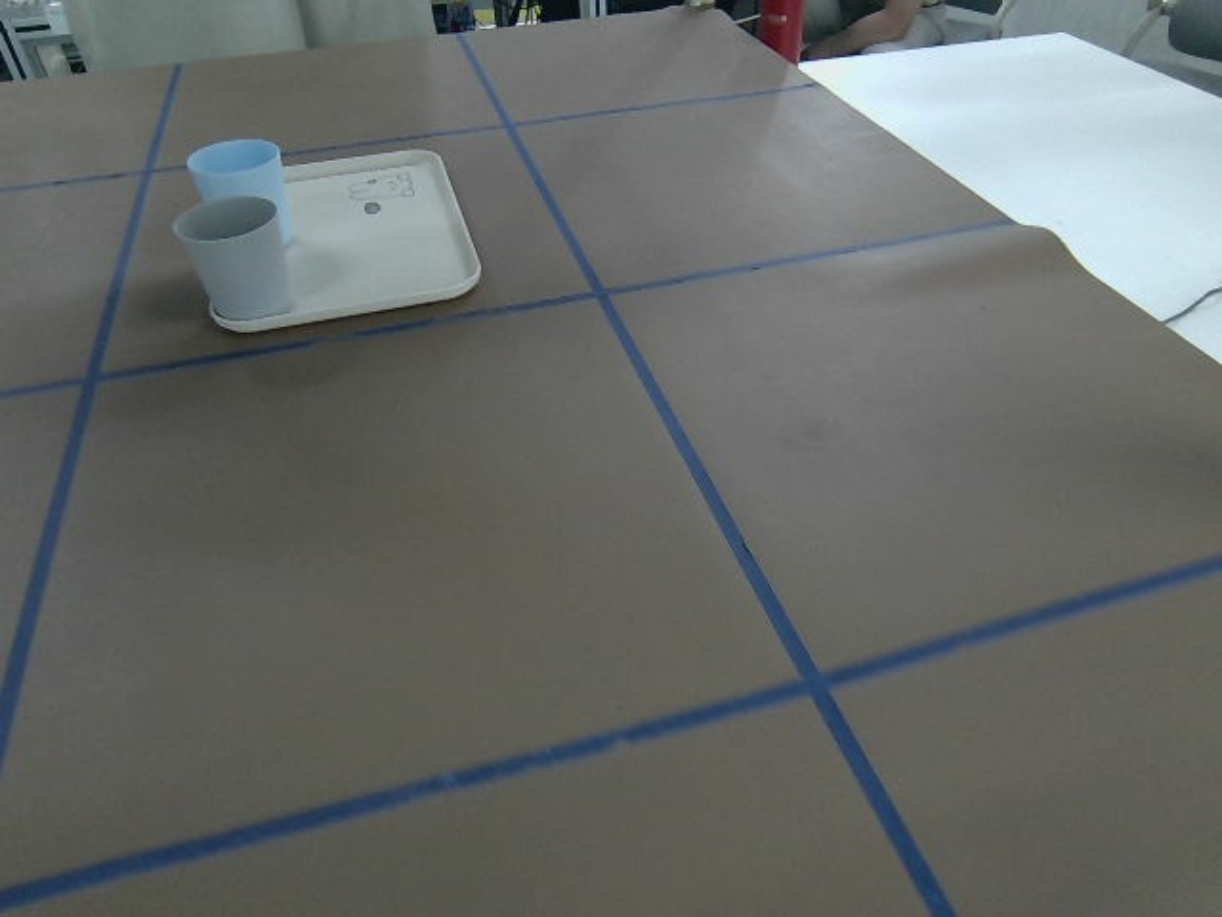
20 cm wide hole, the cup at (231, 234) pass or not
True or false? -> true
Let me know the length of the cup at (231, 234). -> around 9.7 cm
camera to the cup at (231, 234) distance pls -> around 71.1 cm
